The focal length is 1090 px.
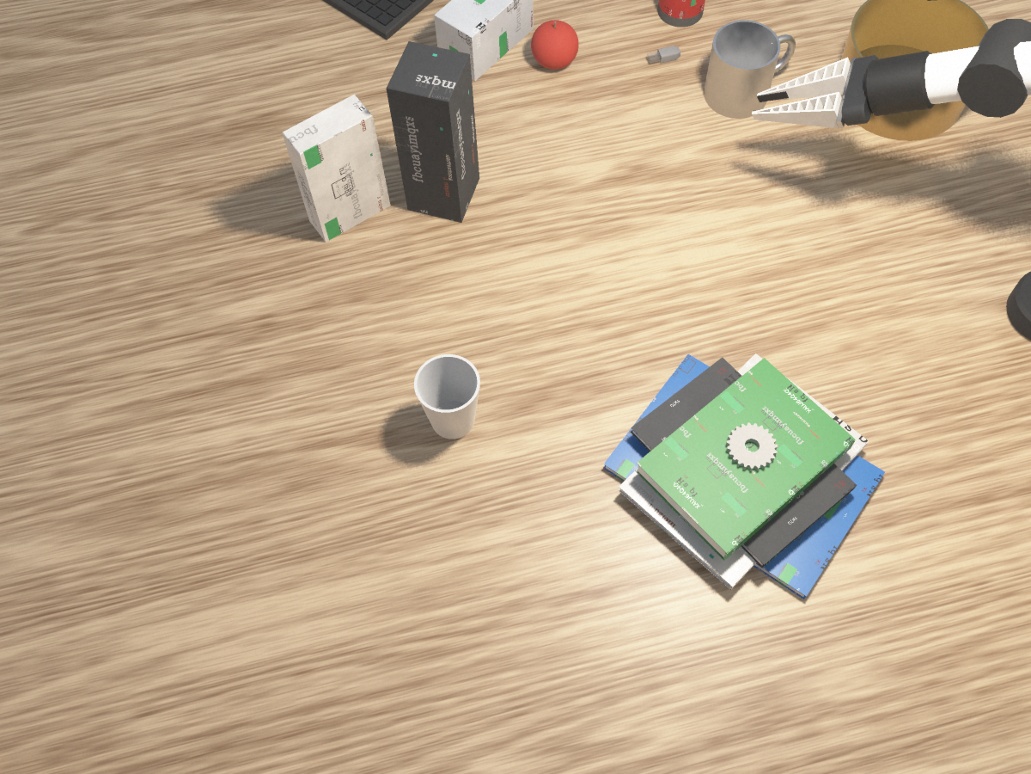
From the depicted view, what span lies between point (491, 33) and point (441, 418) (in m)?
0.559

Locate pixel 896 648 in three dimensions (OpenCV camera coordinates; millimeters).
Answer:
(377, 259, 1076)

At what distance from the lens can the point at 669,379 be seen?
1.211 meters

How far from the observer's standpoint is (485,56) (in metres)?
1.426

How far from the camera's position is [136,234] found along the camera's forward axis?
52.59 inches

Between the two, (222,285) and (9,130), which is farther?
(9,130)

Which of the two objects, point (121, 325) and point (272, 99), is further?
point (272, 99)

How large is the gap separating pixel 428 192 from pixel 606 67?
332mm

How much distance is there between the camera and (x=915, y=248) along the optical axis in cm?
130.1

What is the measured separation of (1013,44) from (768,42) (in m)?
0.360

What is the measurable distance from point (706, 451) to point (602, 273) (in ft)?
0.917

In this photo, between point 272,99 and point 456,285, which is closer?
point 456,285

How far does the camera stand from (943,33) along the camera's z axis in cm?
140.6

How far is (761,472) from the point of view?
43.66 inches

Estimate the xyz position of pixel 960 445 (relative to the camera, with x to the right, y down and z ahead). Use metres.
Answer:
(0.482, 0.064, 1.178)

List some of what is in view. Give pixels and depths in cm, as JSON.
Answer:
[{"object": "cup", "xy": [447, 392], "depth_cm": 119.9}]

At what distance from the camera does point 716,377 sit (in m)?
1.187

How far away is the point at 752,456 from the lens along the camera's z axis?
3.642 feet
